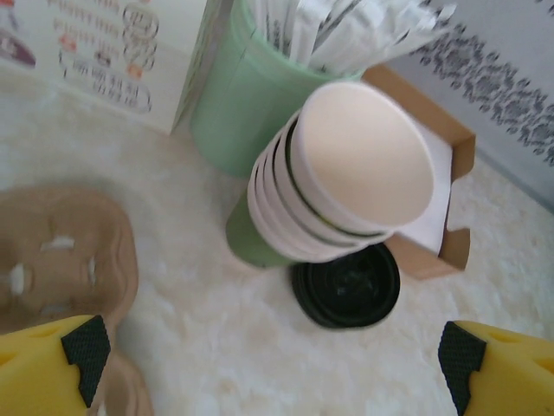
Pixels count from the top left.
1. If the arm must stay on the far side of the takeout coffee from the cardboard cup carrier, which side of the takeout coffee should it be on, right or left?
right
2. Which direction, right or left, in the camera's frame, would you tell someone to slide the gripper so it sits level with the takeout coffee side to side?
right
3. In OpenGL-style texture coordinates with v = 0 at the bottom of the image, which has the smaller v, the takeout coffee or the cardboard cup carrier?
the cardboard cup carrier
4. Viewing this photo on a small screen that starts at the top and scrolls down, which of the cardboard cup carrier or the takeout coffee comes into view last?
the cardboard cup carrier
